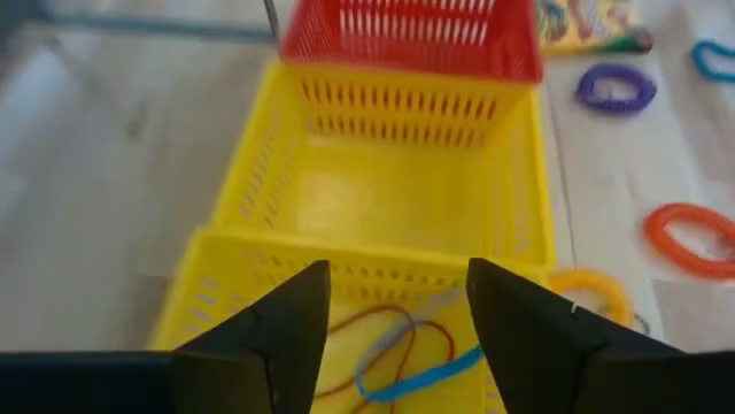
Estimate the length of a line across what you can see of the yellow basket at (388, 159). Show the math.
Actual size ≈ 15.0 cm
Edges: (240, 144), (545, 176)
Size in the image = √((545 - 240)² + (176 - 144)²) = 307 px
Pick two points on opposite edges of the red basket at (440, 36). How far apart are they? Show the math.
Actual size ≈ 15.2 cm
Edges: (284, 41), (536, 41)
Size in the image = 536 - 284 = 252 px
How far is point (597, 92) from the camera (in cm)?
28.1
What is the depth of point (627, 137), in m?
0.262
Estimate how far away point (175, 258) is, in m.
0.219
